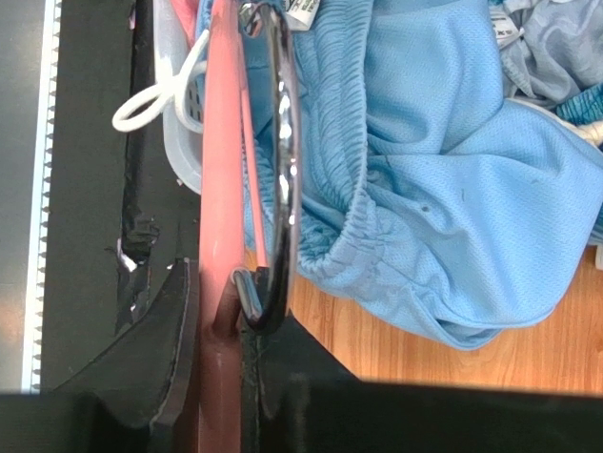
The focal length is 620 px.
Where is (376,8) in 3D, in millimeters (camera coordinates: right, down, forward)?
(37, -109, 310)

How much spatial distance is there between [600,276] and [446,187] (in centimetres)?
24.0

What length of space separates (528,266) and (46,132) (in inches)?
12.98

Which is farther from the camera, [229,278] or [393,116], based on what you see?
[393,116]

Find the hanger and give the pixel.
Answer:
(224,124)

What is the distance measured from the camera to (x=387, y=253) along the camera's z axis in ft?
0.98

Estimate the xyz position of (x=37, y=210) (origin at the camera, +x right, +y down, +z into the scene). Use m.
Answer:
(-0.194, -0.012, 0.430)

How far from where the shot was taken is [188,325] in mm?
102

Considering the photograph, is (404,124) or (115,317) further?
(115,317)

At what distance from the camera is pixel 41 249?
1.415 ft

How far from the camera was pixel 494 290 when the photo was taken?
0.31m

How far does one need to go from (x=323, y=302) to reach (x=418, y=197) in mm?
178

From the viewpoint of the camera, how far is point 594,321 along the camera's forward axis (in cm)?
47.5

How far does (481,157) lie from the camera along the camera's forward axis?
30.4cm

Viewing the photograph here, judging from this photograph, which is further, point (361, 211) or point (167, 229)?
point (167, 229)

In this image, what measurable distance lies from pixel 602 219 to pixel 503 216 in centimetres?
6.6

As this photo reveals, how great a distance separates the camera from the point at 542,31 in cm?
36.1

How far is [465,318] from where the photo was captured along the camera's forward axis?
31.9 cm
